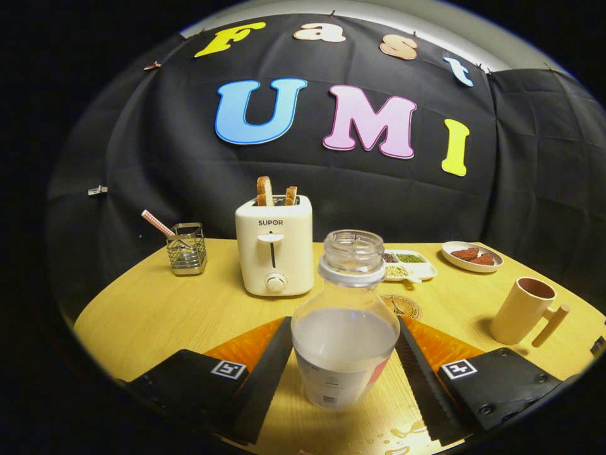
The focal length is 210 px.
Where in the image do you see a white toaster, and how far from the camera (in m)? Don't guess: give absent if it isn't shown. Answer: 274,253, 0.29 m
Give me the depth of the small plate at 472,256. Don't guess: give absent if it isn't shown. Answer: 0.43 m.
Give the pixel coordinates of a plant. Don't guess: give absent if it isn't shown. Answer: absent
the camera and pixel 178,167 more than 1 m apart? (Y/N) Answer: N.
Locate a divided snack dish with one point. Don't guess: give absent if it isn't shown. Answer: 409,264
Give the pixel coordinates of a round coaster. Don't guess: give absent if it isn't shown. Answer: 404,307
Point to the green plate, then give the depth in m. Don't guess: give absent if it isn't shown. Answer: absent
